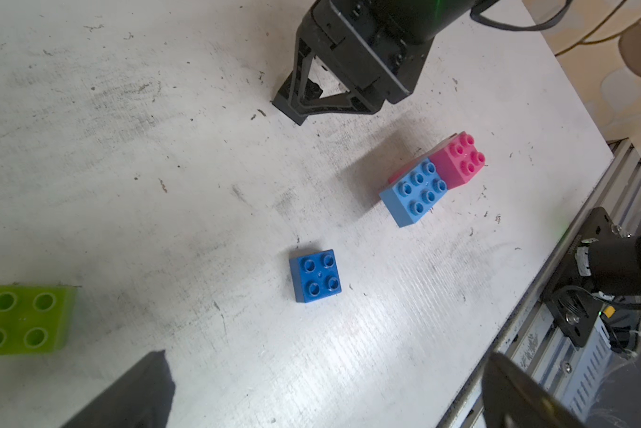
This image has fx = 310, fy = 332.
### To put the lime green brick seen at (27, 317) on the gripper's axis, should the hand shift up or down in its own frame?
Down

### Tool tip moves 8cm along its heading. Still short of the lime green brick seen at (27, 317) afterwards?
No

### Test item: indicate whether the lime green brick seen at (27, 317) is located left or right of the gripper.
Left

